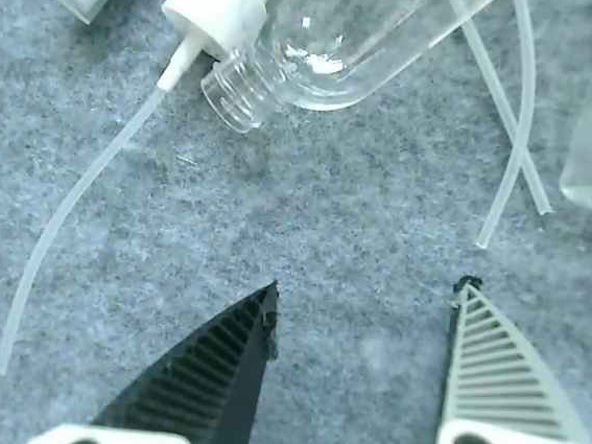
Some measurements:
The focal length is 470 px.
The camera is separated from the point at (501,201) by 12.8 centimetres.
In camera coordinates, the point at (513,392) has a depth of 8.8 centimetres.
From the lens, the point at (329,206) is about 13.4 centimetres away.
Seen from the camera, the point at (536,82) lies at a depth of 12.8 centimetres.
From the viewpoint of this photo, the point at (396,337) is 13.1 centimetres away.
The depth of the point at (521,82) is 12.9 centimetres.
The point at (501,201) and the point at (396,337) sit about 4.7 centimetres from each other.
The range from the camera to the point at (56,215) is 14.6 centimetres.
